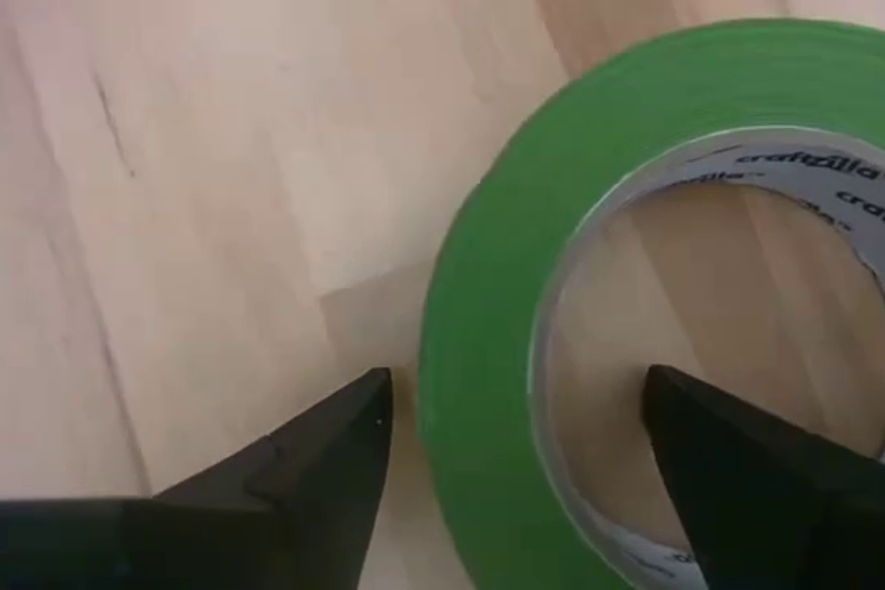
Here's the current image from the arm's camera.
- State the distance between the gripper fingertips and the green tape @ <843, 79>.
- 7.9 cm, roughly.
